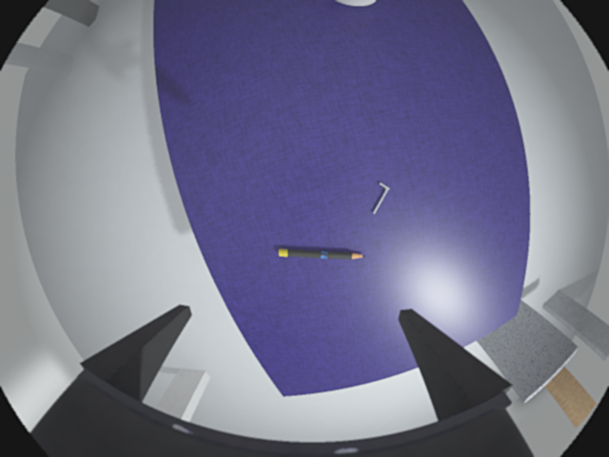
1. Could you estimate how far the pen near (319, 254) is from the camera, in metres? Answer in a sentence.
The pen near (319, 254) sits about 0.289 m away.
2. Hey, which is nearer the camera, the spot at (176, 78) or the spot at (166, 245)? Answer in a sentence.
It looks like the spot at (176, 78) is nearer.
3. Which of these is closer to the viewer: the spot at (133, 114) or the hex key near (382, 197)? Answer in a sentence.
The hex key near (382, 197) is closer to the camera.
